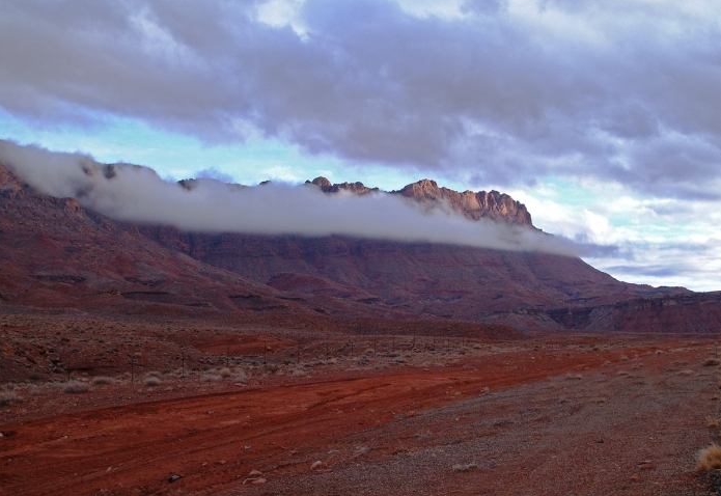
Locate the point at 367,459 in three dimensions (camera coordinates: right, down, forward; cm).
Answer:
(14, 416, 1171)

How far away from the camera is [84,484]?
10.8 metres

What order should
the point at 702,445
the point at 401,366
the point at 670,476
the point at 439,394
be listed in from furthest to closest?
1. the point at 401,366
2. the point at 439,394
3. the point at 702,445
4. the point at 670,476

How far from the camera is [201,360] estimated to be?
34.0 m

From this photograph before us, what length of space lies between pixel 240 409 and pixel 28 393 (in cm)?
723

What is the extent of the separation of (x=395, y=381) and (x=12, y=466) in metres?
15.7

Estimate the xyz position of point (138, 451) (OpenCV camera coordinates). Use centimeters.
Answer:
(-490, 450, 1312)

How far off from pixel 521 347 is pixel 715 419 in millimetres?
42629

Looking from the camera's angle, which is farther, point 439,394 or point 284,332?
point 284,332

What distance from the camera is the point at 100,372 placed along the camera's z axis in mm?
27707

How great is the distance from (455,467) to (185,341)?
43.3 meters

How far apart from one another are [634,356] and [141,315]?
56149 mm

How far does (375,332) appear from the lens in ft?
249

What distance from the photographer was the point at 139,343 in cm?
3479

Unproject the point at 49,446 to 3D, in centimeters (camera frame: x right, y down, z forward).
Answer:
(-691, 441, 1321)

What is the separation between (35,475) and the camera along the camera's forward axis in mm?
11329

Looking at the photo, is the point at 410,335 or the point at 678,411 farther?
the point at 410,335

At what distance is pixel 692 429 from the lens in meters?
11.9

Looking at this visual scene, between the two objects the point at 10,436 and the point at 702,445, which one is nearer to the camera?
the point at 702,445

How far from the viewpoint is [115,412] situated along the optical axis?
55.4ft

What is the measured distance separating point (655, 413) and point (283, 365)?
70.5 ft

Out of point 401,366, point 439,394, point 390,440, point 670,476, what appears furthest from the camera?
point 401,366

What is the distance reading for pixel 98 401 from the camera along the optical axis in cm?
1847
